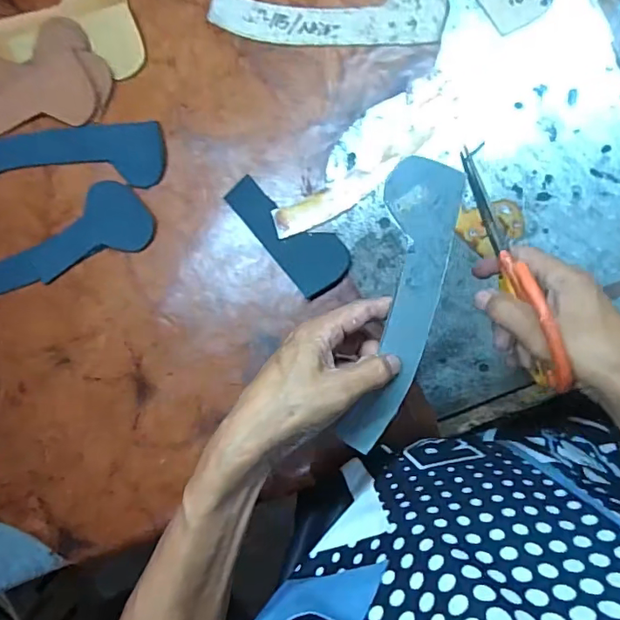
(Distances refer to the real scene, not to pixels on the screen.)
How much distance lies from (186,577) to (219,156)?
14.27 inches

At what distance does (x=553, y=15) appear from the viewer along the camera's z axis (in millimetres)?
461

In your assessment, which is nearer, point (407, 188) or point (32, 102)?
point (407, 188)

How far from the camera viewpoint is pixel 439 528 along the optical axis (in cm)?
29.2

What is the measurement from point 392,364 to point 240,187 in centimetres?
24.3

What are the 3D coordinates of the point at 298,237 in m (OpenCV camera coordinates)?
(-0.010, -0.066, 0.485)

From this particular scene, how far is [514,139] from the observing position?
0.465 metres

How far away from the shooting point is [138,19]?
50.1 cm

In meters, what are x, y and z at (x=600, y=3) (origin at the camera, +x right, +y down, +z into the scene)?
(0.247, -0.258, 0.457)

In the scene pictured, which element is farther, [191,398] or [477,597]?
[191,398]

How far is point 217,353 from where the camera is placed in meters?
0.487

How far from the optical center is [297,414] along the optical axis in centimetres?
30.5

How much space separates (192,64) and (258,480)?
1.265ft

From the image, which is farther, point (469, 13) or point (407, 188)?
point (469, 13)

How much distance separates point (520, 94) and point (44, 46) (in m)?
0.440

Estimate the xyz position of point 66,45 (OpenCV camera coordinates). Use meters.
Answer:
(-0.226, -0.243, 0.504)

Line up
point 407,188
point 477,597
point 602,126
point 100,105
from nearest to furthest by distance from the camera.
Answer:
point 477,597 → point 407,188 → point 602,126 → point 100,105

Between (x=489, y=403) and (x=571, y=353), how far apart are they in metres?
0.149

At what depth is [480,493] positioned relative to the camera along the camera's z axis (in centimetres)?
32.7

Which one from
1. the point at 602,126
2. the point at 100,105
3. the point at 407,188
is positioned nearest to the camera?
the point at 407,188

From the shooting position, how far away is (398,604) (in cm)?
26.4

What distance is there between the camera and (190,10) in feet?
1.640

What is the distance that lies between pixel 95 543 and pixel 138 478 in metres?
0.083
